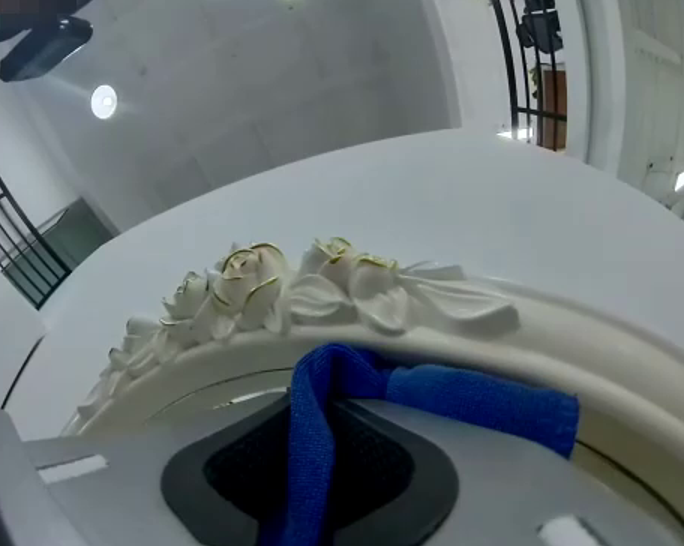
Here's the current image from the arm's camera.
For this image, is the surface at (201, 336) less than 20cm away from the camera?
yes
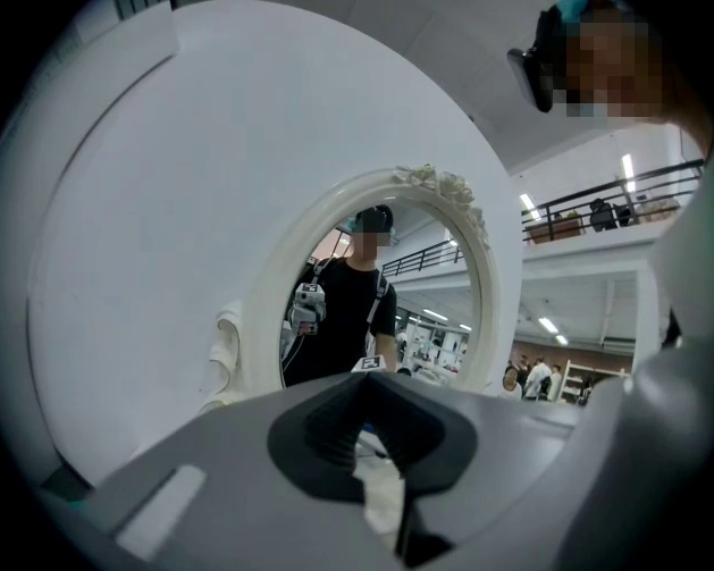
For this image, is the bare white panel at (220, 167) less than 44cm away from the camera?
yes
